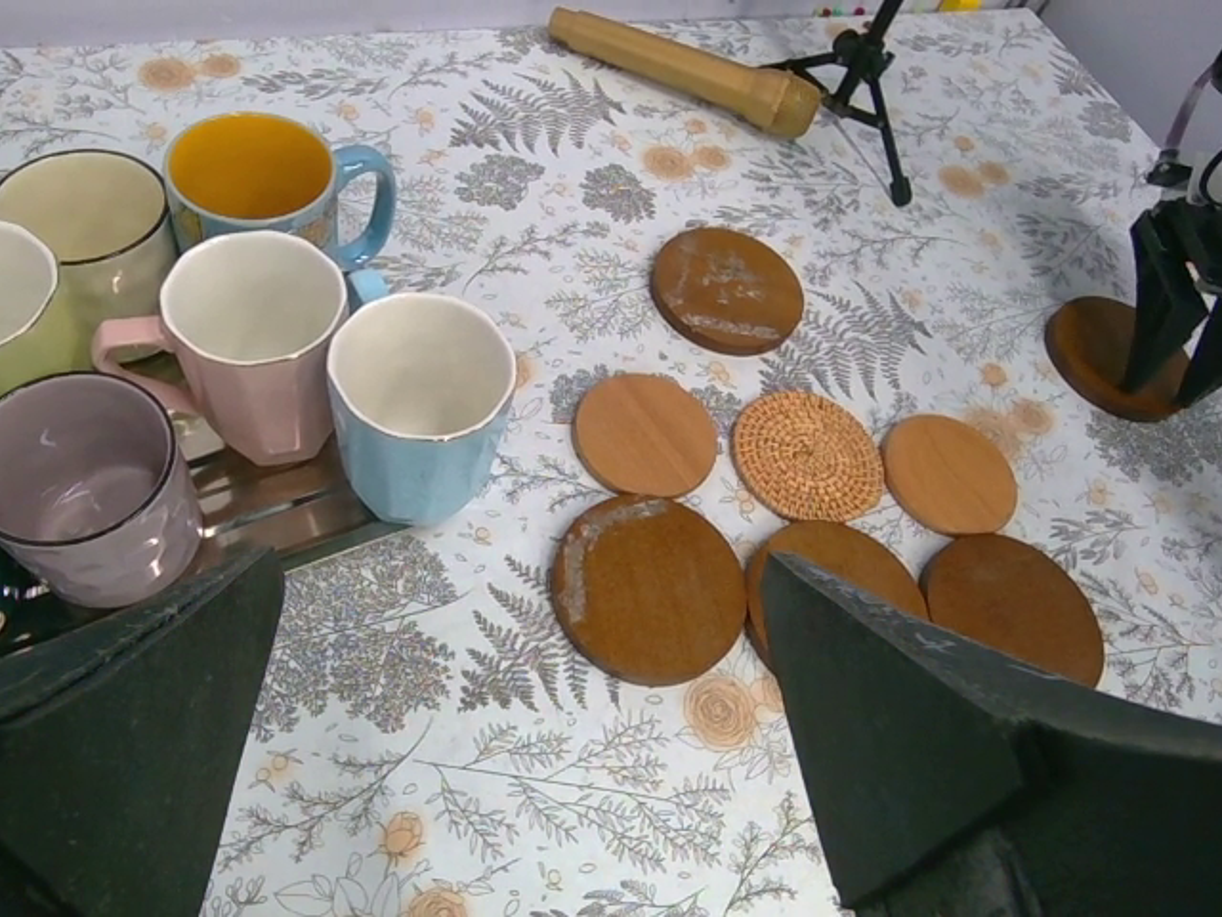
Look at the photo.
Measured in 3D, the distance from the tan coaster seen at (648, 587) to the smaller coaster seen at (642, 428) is 0.106 meters.
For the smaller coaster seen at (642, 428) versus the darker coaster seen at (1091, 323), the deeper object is the darker coaster.
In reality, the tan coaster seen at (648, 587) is 0.107 meters wide.
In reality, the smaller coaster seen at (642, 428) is 0.091 meters wide.
